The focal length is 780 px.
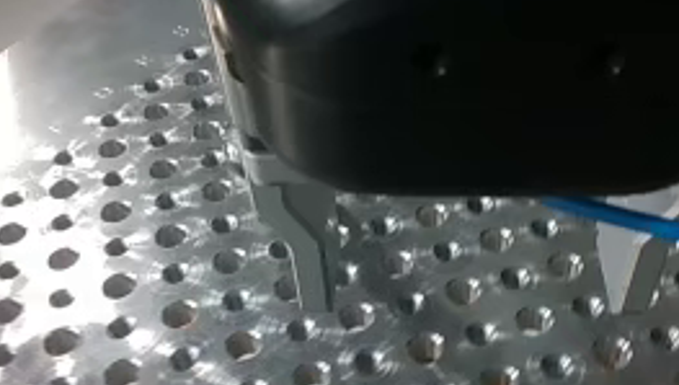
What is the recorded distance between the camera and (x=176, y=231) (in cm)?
22.6

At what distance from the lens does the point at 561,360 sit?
0.181m

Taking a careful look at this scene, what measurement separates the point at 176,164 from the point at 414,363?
102 mm

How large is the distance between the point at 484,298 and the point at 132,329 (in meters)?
0.089

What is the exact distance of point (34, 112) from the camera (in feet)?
0.885

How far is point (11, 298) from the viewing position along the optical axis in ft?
0.698

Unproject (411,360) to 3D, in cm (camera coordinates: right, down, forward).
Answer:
(1.7, 4.0, 18.6)

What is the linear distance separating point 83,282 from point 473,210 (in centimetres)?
10.7

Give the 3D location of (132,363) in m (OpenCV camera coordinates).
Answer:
(-0.050, 0.042, 0.194)

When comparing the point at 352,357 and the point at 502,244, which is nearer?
the point at 352,357

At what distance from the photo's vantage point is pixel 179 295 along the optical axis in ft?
0.681

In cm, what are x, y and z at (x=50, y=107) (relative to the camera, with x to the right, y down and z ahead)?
(-9.4, -2.7, 27.1)

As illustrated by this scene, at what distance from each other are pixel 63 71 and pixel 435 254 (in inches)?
6.00

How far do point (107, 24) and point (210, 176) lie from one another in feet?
0.320

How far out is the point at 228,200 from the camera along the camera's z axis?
9.13 inches

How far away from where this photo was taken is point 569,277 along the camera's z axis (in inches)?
7.82

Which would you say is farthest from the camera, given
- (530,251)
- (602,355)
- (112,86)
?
(112,86)

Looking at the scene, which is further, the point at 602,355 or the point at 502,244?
the point at 502,244

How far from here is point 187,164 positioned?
0.803ft

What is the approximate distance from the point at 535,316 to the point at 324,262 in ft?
0.204

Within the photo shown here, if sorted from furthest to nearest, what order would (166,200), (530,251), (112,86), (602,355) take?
(112,86), (166,200), (530,251), (602,355)

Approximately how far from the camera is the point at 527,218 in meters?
0.215

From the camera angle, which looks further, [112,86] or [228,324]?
[112,86]
